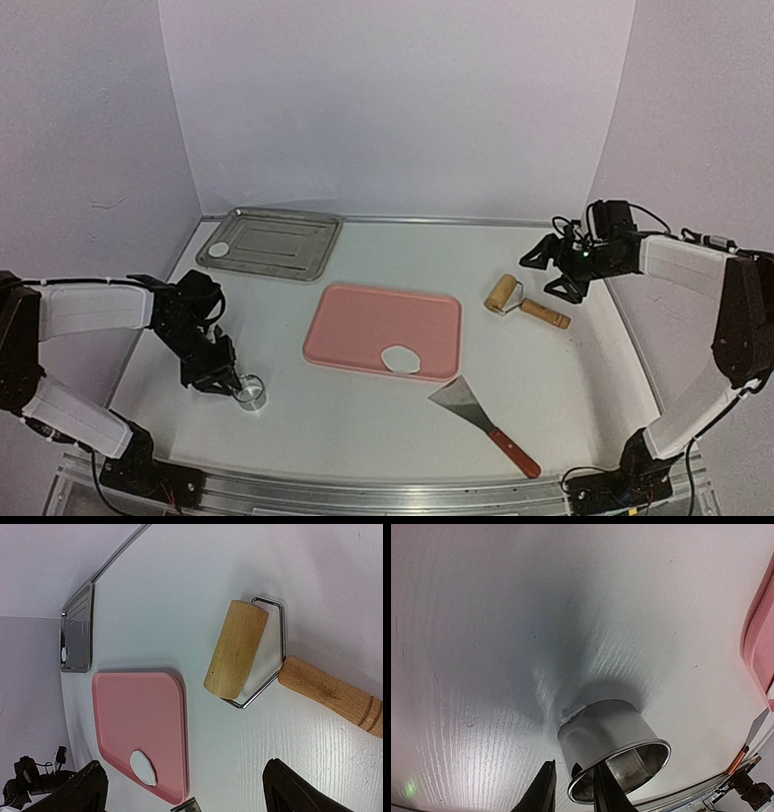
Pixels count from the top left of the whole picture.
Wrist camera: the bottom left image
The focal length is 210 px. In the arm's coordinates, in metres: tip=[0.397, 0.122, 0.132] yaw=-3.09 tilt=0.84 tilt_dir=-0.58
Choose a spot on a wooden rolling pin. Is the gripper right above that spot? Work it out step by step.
Wooden rolling pin: at (236, 649)
Where the gripper would land: (277, 717)
Error right in the image ≈ -0.030 m
Error up in the image ≈ 0.069 m
Image right, in the arm's axes = (cos(yaw), sin(yaw)) = (cos(-3.09), sin(-3.09)) = (-0.999, -0.052)
Image up, in the arm's axes = (-sin(yaw), cos(yaw)) = (0.052, -0.999)
Move = error right × image right + error up × image up = -0.030 × (-0.999, -0.052) + 0.069 × (0.052, -0.999) = (0.034, -0.067) m
New position = tip + move = (0.397, 0.122) + (0.034, -0.067) = (0.431, 0.055) m
Distance to move = √(0.034² + (-0.067)²) = 0.075 m
Lined up (within 0.02 m)? 0.075 ≥ 0.02, so no
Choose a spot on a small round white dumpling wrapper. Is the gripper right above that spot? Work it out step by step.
Small round white dumpling wrapper: at (143, 768)
Where the gripper would land: (277, 717)
Error right in the image ≈ -0.233 m
Error up in the image ≈ -0.135 m
Image right, in the arm's axes = (cos(yaw), sin(yaw)) = (cos(-3.09), sin(-3.09)) = (-0.999, -0.052)
Image up, in the arm's axes = (-sin(yaw), cos(yaw)) = (0.052, -0.999)
Move = error right × image right + error up × image up = -0.233 × (-0.999, -0.052) + (-0.135) × (0.052, -0.999) = (0.226, 0.147) m
New position = tip + move = (0.397, 0.122) + (0.226, 0.147) = (0.623, 0.269) m
Distance to move = √(0.226² + 0.147²) = 0.270 m
Lined up (within 0.02 m)? 0.270 ≥ 0.02, so no
